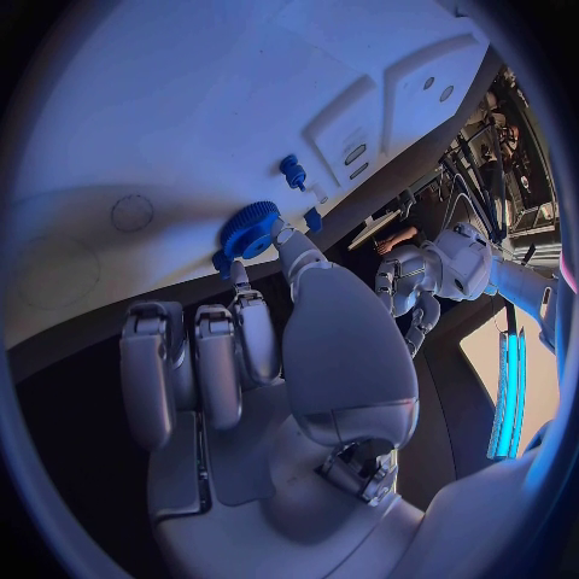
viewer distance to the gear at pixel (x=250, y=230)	13.4 centimeters
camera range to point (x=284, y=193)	13.9 centimeters
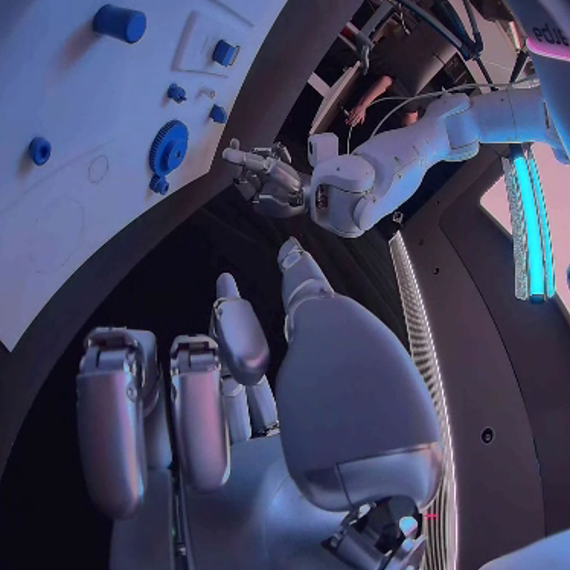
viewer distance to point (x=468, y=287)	135.0 centimeters
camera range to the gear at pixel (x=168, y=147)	21.1 centimeters
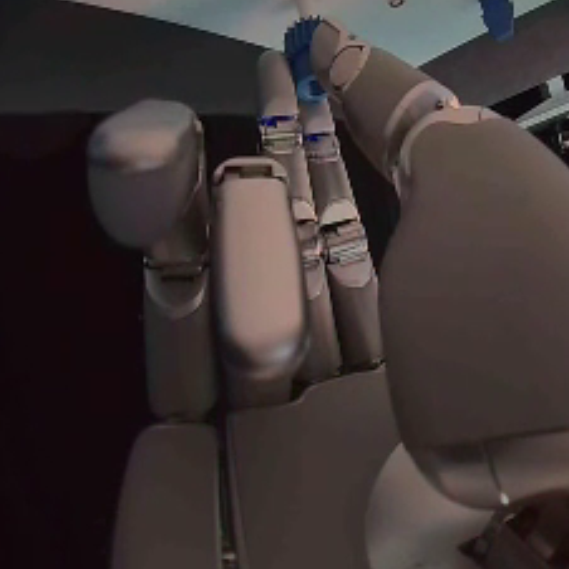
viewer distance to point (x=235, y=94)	24.6 centimeters
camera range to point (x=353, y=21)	16.1 centimeters
